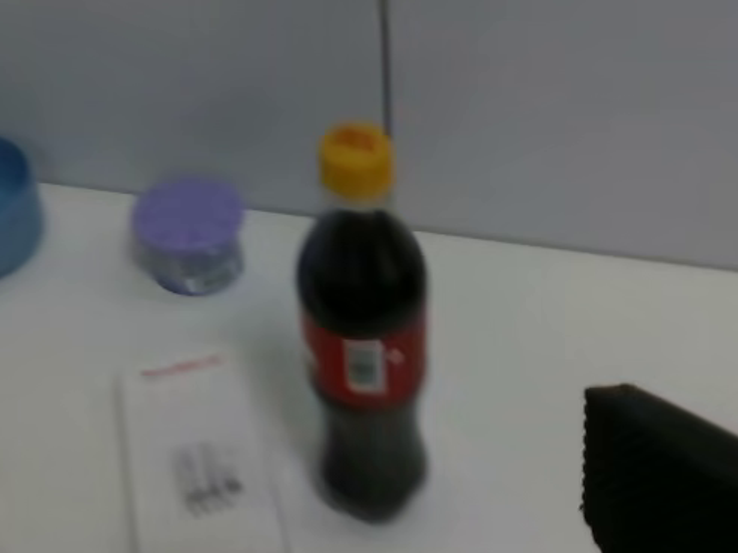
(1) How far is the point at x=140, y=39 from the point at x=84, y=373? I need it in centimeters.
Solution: roughly 24.1 cm
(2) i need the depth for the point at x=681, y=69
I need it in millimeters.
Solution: 563 mm or so.
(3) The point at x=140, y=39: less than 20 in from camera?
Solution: no
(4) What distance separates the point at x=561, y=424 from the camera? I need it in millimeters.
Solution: Maybe 577 mm.
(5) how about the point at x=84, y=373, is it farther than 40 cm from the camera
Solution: yes
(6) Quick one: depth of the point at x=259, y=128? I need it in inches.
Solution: Looks like 27.0 in.
